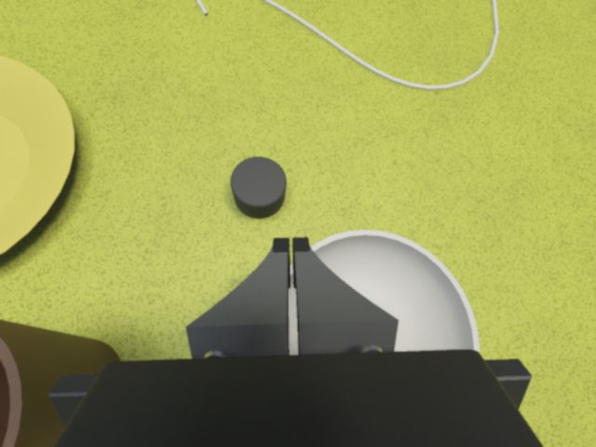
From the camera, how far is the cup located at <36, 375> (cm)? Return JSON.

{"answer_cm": 10.5}

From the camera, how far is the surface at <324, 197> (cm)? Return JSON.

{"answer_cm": 23.2}

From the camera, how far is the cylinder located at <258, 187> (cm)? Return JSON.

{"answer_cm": 20.5}

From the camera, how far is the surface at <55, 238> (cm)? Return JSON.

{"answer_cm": 20.7}

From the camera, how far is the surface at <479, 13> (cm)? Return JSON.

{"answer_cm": 30.7}

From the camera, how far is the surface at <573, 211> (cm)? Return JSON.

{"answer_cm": 24.7}

